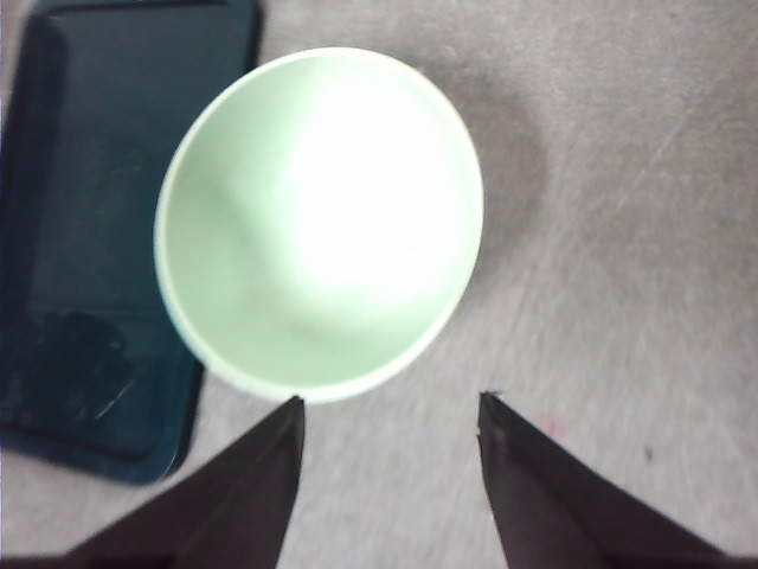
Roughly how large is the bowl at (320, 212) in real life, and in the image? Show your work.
Actual span ≈ 13.9 cm
Edges: (318, 49), (318, 401)
Span in pixels = 401 - 49 = 352 px
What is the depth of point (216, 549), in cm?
7.5
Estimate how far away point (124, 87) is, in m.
0.306
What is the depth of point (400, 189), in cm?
25.8
